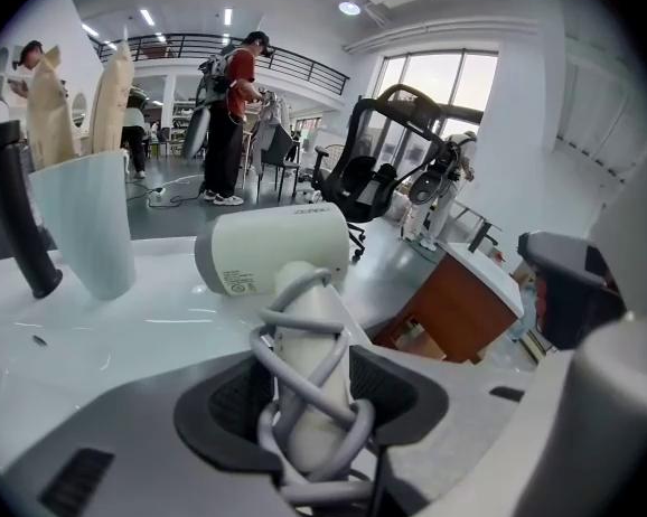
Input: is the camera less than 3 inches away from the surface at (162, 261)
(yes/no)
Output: no
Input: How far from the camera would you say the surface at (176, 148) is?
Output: roughly 289.6 centimeters
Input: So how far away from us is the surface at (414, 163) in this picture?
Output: roughly 84.6 centimeters
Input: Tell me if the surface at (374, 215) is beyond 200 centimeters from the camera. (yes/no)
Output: no
